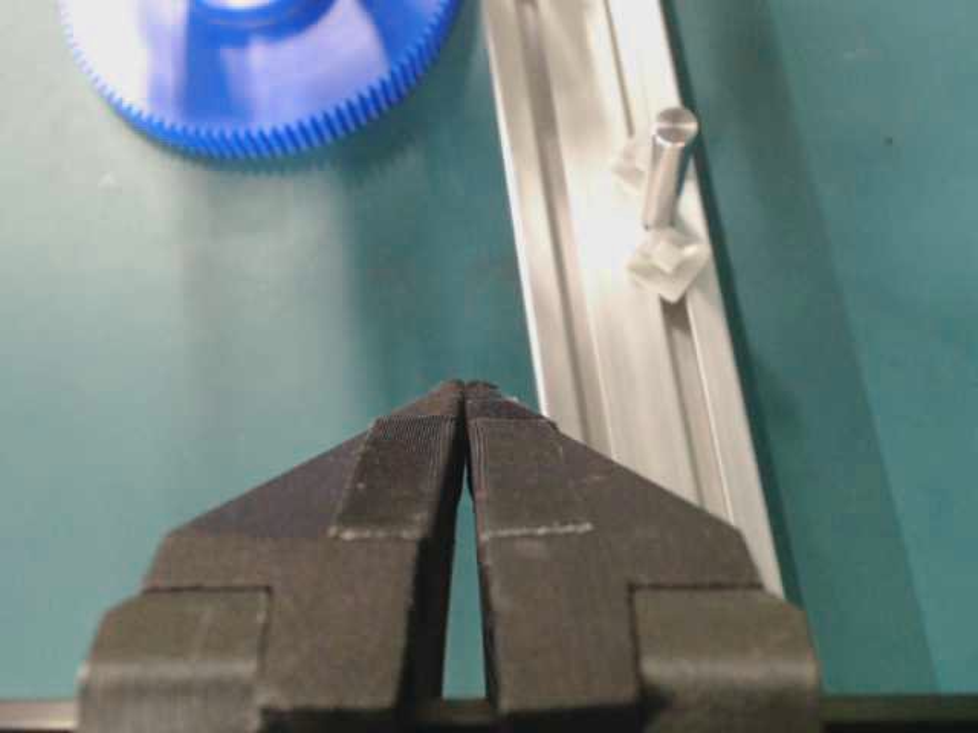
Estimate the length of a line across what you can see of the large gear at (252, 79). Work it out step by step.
Actual span ≈ 12.1 cm
Endpoints: (93, 79), (417, 79)
Span in pixels = 417 − 93 = 324 px
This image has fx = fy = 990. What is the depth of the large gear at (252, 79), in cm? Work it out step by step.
Depth = focal length × actual span / span in pixels = 990 × 12.1 / 324 = 37.0 cm
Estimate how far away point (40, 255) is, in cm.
35.5
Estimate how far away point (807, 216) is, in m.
0.331
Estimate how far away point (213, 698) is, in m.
0.074
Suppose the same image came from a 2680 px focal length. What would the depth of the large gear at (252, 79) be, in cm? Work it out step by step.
Depth = focal length × actual span / span in pixels = 2680 × 12.1 / 324 = 100.1 cm
